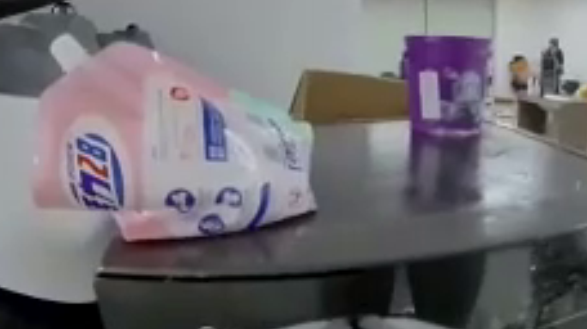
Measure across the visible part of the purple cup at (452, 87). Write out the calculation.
Real size ≈ 13.0 cm
Edge pixels: (408, 87), (482, 87)
Apparent size = 482 − 408 = 74 px
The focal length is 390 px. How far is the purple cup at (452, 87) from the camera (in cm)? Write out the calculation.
Depth = focal length × real size ÷ apparent size = 390 × 13.0 ÷ 74 = 68.5 cm
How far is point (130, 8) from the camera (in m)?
1.418
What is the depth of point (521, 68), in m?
5.293
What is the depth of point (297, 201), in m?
0.342
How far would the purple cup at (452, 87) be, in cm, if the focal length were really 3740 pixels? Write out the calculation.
Depth = focal length × real size ÷ apparent size = 3740 × 13.0 ÷ 74 = 657.0 cm
